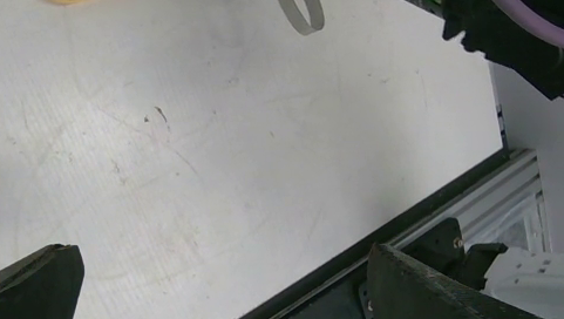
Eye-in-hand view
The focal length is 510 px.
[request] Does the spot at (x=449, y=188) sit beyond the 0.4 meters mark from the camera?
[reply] Yep
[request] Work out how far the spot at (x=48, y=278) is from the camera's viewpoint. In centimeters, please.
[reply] 11.9 centimeters
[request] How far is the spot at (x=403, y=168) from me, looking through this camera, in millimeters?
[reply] 670 millimeters
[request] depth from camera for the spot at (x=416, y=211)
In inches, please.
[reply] 27.4 inches
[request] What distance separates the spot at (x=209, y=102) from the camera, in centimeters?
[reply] 50.5 centimeters
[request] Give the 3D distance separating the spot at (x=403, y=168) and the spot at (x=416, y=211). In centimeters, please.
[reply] 6.7 centimeters
